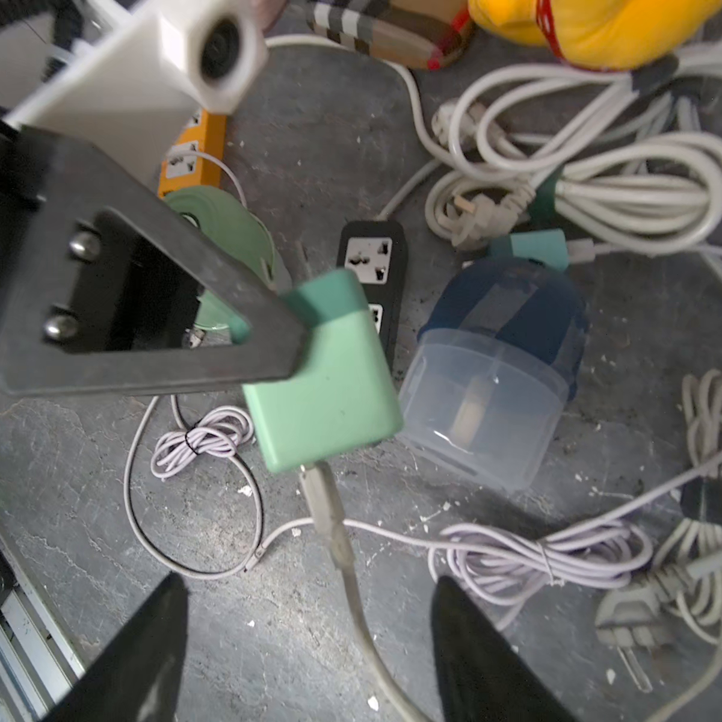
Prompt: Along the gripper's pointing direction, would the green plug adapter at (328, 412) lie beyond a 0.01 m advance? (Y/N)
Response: Y

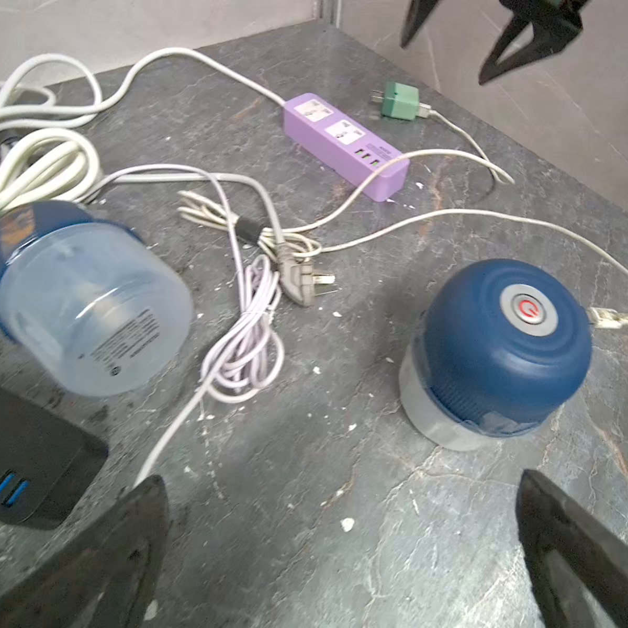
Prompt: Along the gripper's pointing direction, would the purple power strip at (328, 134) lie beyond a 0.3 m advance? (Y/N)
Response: Y

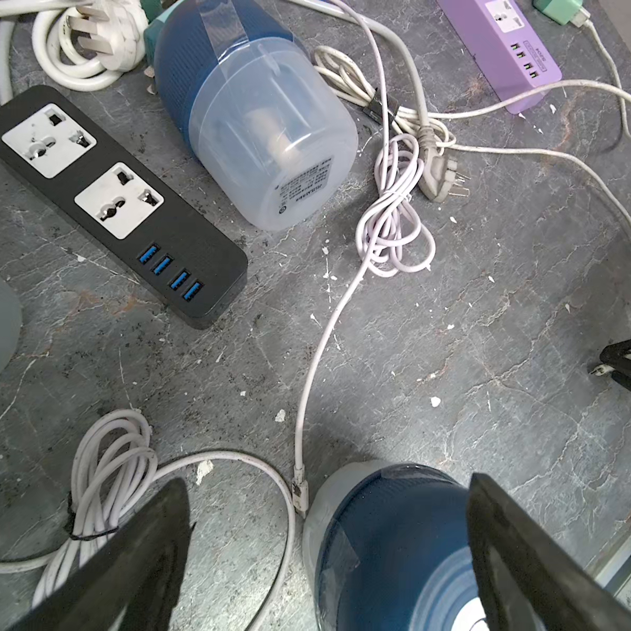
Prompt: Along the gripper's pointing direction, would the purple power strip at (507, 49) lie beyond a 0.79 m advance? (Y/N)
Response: N

